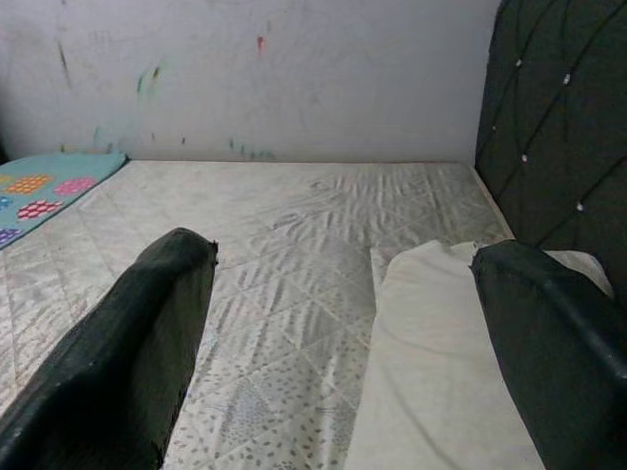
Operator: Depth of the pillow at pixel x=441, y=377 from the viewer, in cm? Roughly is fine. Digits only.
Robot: 39
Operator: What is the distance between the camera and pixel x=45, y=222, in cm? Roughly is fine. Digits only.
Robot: 104
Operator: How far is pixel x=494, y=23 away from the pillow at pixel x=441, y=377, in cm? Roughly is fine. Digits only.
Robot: 100
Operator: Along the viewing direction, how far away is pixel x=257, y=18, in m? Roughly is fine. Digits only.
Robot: 1.16
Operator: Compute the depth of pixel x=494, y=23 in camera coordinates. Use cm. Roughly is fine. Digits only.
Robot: 104
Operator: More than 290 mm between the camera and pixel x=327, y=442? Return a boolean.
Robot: true
